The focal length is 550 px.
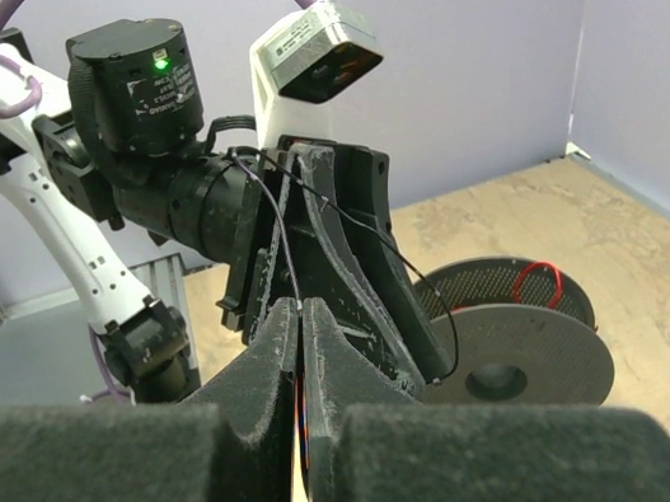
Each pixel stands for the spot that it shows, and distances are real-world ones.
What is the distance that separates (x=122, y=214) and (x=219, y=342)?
0.444 meters

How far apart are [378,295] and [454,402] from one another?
11.61 inches

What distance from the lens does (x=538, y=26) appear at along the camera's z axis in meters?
0.894

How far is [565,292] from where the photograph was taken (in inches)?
20.02

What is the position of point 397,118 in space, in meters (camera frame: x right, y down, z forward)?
(0.100, -0.214, 0.902)

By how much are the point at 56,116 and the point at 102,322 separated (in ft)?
0.847

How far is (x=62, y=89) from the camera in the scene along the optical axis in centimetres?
39.0

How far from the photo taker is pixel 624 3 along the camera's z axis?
82.6 cm

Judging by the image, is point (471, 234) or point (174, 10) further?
point (471, 234)

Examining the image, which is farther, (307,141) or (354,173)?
(354,173)

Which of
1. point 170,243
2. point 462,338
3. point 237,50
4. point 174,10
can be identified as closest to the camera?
point 462,338

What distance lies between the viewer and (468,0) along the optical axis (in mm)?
833

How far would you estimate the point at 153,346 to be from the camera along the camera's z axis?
57.9 centimetres

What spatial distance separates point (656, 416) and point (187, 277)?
648 mm

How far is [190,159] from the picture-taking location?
299mm

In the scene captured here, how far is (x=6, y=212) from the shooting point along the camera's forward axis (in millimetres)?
775

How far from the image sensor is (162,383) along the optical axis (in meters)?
0.624

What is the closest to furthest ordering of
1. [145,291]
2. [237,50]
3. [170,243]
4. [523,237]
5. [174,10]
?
[145,291]
[174,10]
[237,50]
[523,237]
[170,243]

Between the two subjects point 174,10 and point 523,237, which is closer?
point 174,10

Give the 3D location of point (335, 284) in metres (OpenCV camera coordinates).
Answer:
(0.000, 0.015, 0.249)

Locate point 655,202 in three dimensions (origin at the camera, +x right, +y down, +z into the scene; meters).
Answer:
(0.486, -0.073, 0.859)

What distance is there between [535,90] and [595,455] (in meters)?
1.026

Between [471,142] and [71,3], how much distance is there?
0.655m
